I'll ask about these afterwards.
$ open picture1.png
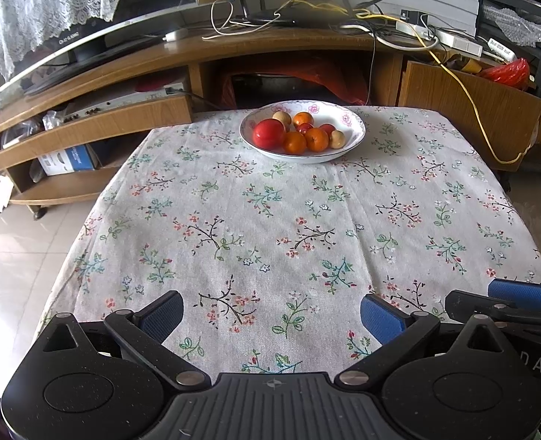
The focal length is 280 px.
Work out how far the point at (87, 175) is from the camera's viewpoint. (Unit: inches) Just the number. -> 25.9
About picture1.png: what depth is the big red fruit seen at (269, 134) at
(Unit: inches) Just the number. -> 13.4
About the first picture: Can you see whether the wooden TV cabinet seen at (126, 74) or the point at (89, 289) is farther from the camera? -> wooden TV cabinet seen at (126, 74)
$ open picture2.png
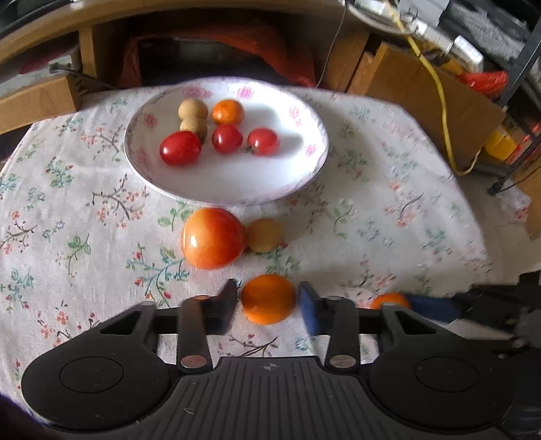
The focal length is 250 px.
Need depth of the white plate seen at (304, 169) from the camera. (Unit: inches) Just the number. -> 8.3
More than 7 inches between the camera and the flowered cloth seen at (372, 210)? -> yes
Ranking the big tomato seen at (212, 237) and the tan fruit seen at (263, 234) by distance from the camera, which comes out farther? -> tan fruit
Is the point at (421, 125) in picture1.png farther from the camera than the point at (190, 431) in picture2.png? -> yes
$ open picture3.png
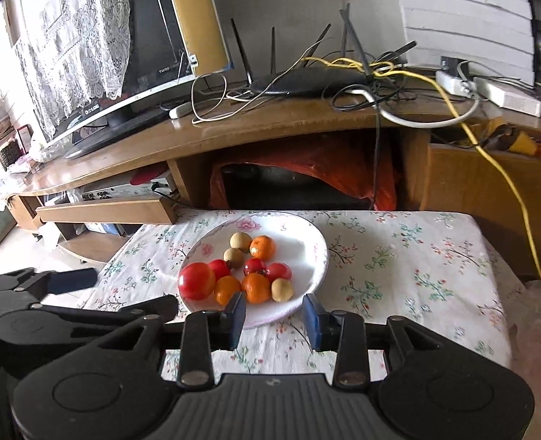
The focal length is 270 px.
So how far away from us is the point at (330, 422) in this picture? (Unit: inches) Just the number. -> 1.6
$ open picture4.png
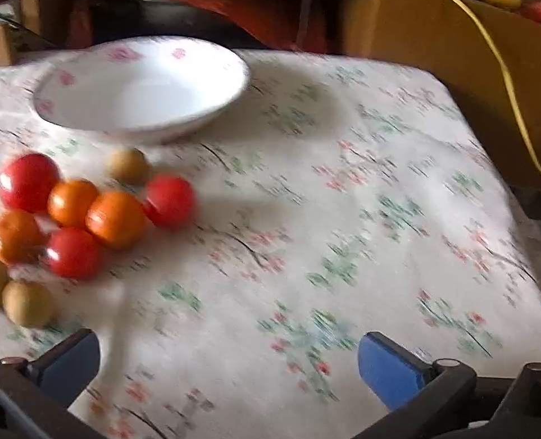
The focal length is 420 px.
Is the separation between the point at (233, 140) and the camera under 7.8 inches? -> no
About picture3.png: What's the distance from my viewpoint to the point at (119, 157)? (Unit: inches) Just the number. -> 17.8
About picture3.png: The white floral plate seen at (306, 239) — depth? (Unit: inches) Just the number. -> 13.2
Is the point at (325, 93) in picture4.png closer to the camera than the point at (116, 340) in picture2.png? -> no
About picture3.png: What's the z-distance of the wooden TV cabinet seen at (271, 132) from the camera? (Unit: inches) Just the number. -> 14.2
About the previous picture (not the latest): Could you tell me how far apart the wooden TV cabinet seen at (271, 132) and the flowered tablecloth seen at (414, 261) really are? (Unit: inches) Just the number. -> 10.0
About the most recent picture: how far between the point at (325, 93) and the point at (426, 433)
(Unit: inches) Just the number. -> 13.9
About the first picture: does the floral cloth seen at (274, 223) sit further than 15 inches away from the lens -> no
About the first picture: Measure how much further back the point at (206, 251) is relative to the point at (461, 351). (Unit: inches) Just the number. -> 8.7
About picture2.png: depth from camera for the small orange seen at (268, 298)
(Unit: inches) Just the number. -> 5.7
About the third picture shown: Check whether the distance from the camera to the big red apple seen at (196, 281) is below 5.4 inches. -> no
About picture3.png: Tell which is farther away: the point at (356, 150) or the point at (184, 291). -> point at (356, 150)
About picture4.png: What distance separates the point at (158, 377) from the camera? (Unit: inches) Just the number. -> 7.0
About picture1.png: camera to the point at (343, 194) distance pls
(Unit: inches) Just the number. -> 12.9
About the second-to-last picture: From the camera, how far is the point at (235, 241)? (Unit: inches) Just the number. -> 13.8
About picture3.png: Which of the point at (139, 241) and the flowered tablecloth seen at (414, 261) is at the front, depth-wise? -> flowered tablecloth seen at (414, 261)
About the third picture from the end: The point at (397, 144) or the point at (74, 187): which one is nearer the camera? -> point at (74, 187)
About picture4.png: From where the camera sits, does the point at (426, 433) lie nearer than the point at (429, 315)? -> yes
